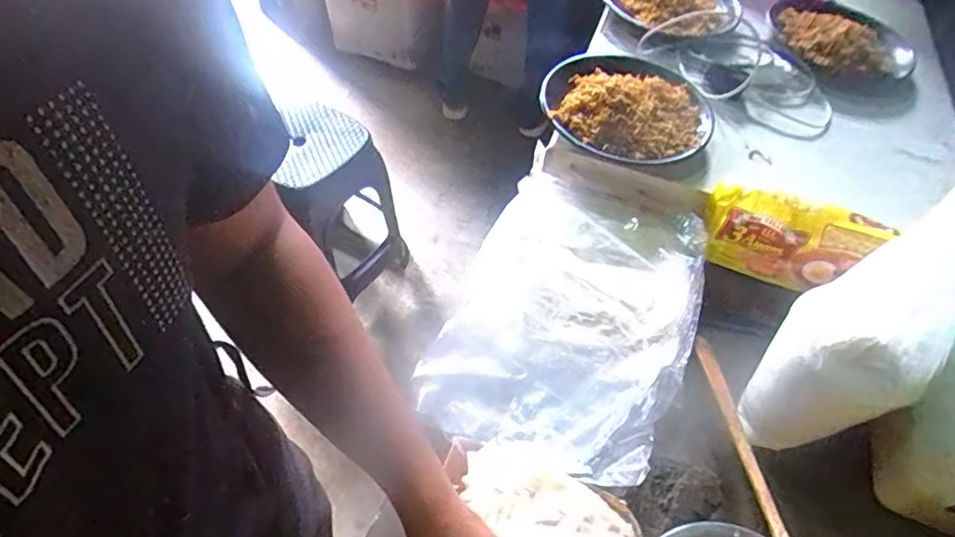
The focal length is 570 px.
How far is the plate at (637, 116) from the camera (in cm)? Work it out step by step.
Endpoints: (543, 81), (709, 141)
True span ~ 22.6 cm
Span in the image = sqrt((709 - 543)**2 + (141 - 81)**2) = 177 px
Distance = focal length * true span / span in the image = 570 * 22.6 / 177 = 72.8 cm
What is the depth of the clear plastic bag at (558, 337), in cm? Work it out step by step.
Endpoints: (677, 183), (574, 477)
True span ~ 33.6 cm
Span in the image = sqrt((677 - 574)**2 + (477 - 183)**2) = 312 px
Distance = focal length * true span / span in the image = 570 * 33.6 / 312 = 61.4 cm
